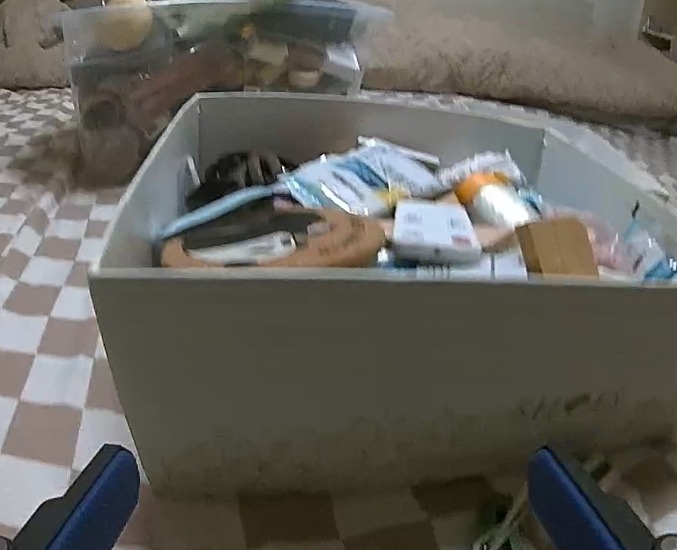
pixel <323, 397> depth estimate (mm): 152
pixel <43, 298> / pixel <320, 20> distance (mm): 385
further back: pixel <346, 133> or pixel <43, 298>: pixel <346, 133>
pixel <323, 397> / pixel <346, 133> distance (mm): 262
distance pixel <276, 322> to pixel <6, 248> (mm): 325
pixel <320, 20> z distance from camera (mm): 451
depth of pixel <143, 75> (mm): 415
